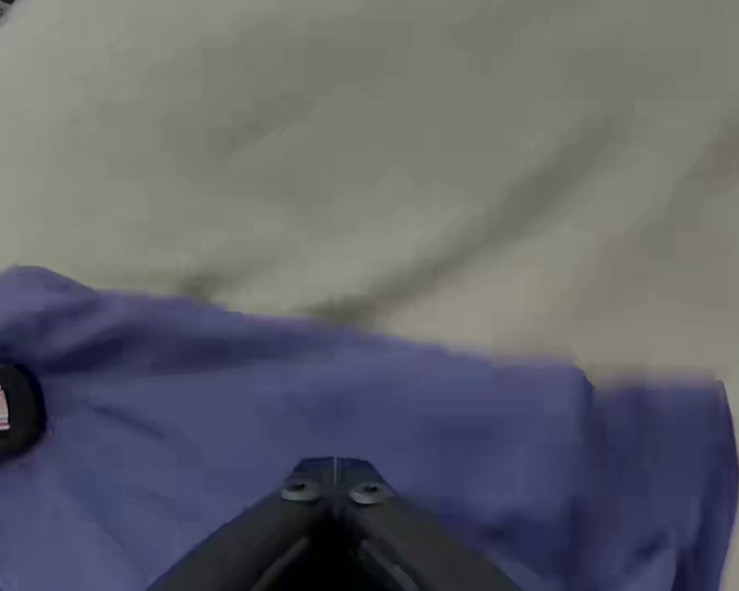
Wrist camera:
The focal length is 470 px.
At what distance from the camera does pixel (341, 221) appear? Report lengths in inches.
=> approximately 7.8 in
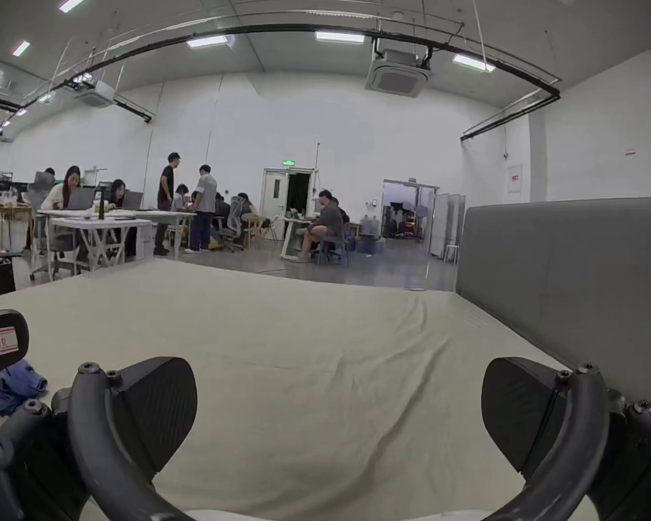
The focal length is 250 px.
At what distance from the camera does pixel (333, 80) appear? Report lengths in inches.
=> approximately 250.9 in
